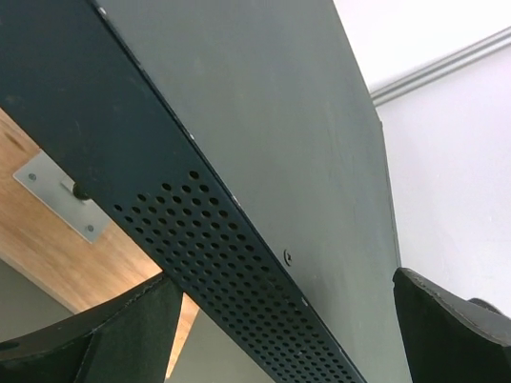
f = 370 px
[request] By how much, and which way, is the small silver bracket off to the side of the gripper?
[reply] 253 mm to the left
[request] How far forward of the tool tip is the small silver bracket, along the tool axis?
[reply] 202 mm
